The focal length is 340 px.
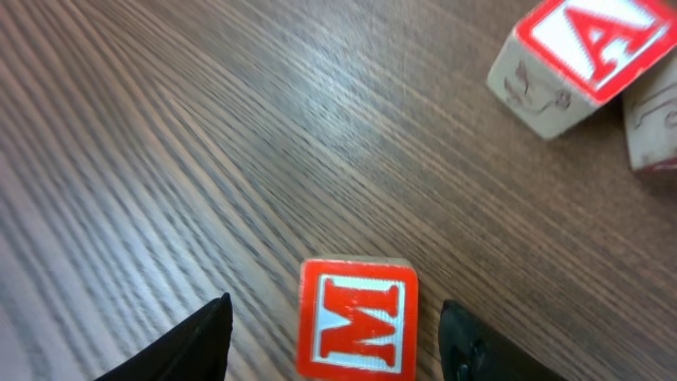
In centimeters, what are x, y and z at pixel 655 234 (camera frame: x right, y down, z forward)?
(9.7, 1.4, 10.3)

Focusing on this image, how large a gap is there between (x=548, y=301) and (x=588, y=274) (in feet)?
0.05

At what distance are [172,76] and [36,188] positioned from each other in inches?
3.03

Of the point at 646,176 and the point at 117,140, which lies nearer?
the point at 646,176

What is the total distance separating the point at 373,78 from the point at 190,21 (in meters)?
0.08

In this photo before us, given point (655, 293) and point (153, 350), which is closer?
point (153, 350)

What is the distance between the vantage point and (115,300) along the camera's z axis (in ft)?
0.43

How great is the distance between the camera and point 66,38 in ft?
0.51

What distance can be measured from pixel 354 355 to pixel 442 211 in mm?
55

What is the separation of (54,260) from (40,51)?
96 millimetres

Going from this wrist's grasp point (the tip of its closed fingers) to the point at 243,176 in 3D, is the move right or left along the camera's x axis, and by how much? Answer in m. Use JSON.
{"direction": "left", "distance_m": 0.034}

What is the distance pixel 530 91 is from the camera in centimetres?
10.0

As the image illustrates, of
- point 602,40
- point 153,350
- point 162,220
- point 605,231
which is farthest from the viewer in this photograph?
point 162,220

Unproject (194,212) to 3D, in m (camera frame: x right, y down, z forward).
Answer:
(-0.054, 0.009, 0.131)

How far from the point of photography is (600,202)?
0.11 m

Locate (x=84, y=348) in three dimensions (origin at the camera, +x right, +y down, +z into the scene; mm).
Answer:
(-97, 62, 132)

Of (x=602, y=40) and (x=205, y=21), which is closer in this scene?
(x=602, y=40)

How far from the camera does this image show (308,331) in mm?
89

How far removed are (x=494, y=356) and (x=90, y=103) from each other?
0.17m

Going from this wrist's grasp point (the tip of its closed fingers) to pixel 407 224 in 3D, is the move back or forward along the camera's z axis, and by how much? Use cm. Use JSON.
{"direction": "forward", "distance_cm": 2.2}

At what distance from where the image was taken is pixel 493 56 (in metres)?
0.12

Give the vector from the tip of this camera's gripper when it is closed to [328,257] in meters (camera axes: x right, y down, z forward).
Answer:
(-0.002, -0.011, 0.025)

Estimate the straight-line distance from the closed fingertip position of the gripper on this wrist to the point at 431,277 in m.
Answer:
0.04

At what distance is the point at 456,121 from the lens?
119mm

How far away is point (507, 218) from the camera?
111 millimetres

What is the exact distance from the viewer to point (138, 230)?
0.442 feet

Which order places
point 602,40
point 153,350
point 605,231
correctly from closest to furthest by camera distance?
point 153,350 < point 602,40 < point 605,231
